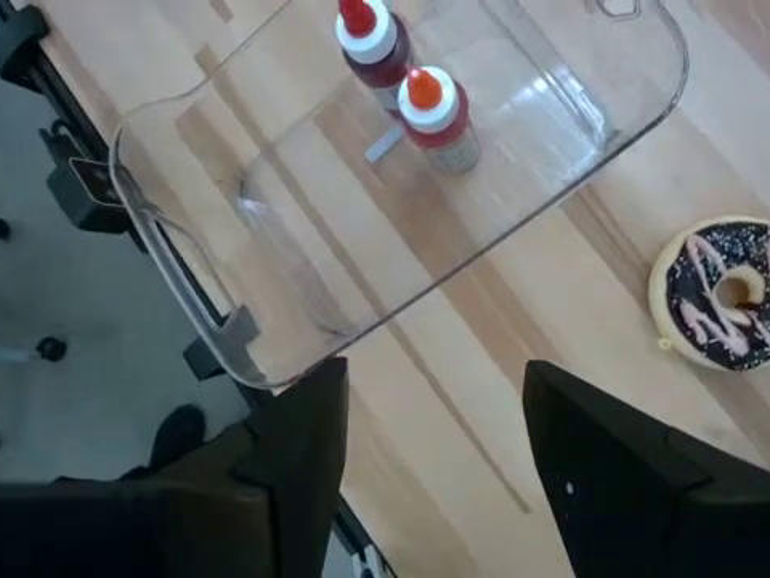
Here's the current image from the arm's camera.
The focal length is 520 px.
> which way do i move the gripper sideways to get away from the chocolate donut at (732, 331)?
left
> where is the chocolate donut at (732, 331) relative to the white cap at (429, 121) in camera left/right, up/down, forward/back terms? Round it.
right: 6 in, down: 4 in, forward: 1 in
